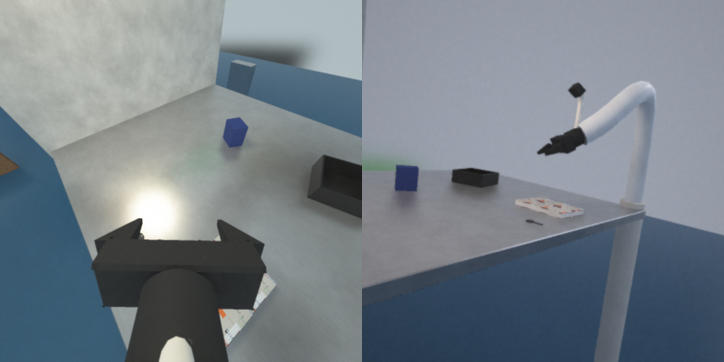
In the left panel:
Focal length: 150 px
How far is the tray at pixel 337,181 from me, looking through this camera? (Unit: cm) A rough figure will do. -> 39cm
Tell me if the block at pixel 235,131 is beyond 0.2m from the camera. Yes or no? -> yes
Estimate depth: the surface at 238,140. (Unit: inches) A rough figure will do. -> 19in
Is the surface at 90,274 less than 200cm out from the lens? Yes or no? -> yes
